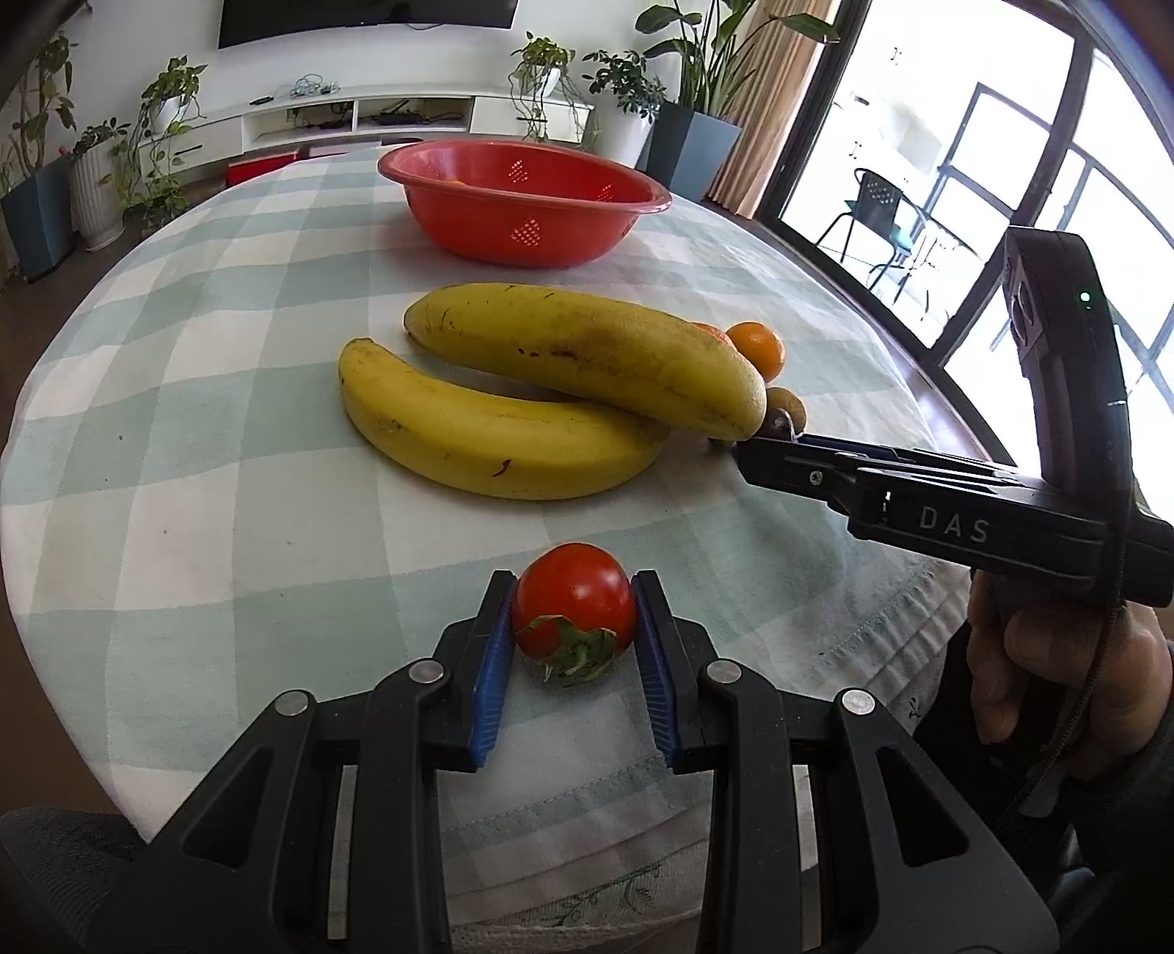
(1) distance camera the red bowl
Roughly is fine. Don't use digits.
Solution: One hundred ninety-three millimetres.
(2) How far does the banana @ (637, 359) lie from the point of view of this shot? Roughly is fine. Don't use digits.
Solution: One hundred thirty-seven millimetres.
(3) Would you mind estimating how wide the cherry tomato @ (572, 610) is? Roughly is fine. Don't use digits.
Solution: Twenty-nine millimetres.
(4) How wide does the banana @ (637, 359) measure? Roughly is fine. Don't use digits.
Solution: Thirty-four millimetres.
